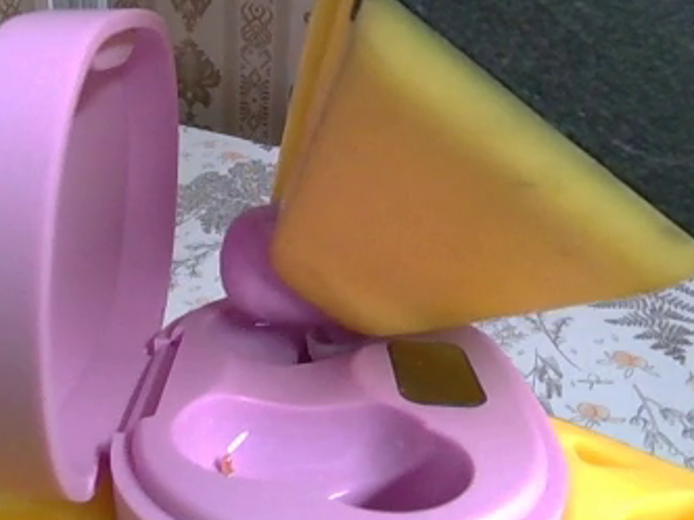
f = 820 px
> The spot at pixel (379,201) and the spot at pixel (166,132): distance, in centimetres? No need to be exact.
4 cm
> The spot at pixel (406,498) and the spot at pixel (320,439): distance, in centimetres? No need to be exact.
1 cm
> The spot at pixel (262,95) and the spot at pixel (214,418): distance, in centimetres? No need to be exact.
72 cm
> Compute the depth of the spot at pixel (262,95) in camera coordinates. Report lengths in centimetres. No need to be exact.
77 cm
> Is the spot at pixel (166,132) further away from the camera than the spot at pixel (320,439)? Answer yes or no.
yes
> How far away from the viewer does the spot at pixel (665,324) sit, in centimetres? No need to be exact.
55 cm
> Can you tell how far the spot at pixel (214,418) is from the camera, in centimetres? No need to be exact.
8 cm
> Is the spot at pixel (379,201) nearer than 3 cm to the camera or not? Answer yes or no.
no
